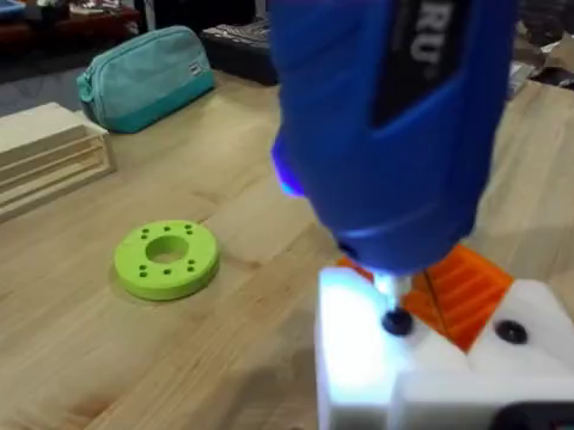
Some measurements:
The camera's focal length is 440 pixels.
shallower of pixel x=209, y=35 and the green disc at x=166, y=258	the green disc at x=166, y=258
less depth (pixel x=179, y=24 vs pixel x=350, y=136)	pixel x=350, y=136
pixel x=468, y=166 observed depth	0.104 m
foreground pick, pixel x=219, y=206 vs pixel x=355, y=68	pixel x=355, y=68
